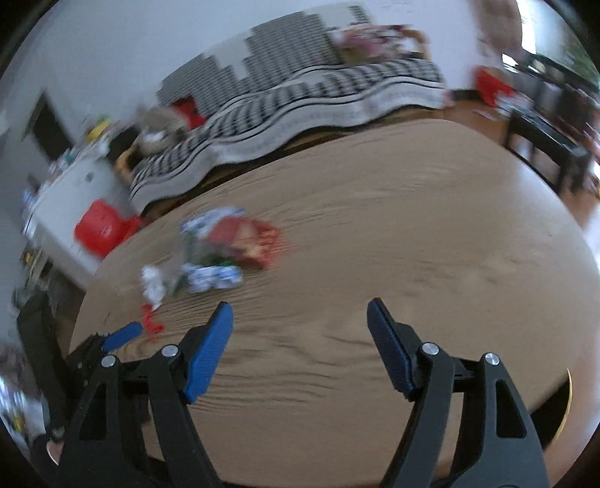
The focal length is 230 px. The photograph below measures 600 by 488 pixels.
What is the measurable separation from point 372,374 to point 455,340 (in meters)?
0.082

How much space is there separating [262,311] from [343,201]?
186 mm

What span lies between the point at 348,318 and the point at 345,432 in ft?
0.368

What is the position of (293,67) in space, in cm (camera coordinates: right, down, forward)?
(-4.0, -102.8, 103.8)

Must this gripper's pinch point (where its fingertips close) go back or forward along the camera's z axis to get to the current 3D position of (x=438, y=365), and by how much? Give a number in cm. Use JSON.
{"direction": "back", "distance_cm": 6.9}

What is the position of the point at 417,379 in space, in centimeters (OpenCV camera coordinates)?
(3.9, 4.5, 6.0)

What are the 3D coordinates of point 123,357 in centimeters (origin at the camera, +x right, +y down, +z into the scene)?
(-31.5, 19.9, 28.1)

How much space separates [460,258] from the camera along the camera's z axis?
0.669 ft

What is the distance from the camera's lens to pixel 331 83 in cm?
75.1

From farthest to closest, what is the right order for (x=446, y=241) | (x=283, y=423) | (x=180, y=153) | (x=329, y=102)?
(x=180, y=153) > (x=329, y=102) > (x=446, y=241) > (x=283, y=423)

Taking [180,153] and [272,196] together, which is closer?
[272,196]

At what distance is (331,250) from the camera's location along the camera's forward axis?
0.906 feet

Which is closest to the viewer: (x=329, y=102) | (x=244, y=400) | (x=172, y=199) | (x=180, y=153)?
(x=244, y=400)

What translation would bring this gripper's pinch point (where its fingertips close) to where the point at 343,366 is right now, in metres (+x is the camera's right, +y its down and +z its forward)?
(0.038, 0.073, 0.057)

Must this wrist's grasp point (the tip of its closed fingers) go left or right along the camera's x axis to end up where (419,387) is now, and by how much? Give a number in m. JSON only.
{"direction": "right", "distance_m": 0.037}

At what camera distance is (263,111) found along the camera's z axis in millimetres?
815

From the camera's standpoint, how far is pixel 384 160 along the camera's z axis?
1.154 feet

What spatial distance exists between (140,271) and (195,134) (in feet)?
2.607

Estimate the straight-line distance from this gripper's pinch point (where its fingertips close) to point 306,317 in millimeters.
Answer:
109

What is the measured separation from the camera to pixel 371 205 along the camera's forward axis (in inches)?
11.76

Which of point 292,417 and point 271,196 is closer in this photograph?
point 292,417

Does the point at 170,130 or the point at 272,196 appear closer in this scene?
the point at 272,196

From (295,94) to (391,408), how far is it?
3.256 ft

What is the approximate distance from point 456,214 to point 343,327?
0.646ft

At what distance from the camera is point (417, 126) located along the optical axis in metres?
0.392

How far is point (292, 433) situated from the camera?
0.515ft

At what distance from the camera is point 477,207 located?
230 mm
